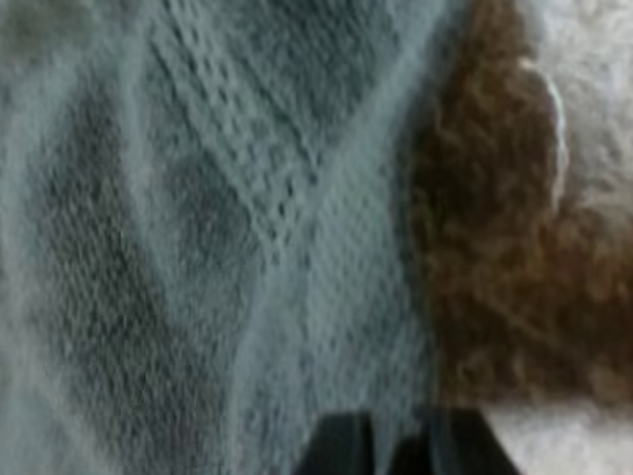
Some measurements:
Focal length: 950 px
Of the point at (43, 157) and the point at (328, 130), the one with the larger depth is the point at (43, 157).
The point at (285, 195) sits 13.0 centimeters from the camera.
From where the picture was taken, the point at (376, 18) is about 11.7 centimeters away.
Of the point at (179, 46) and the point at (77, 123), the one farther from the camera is the point at (77, 123).
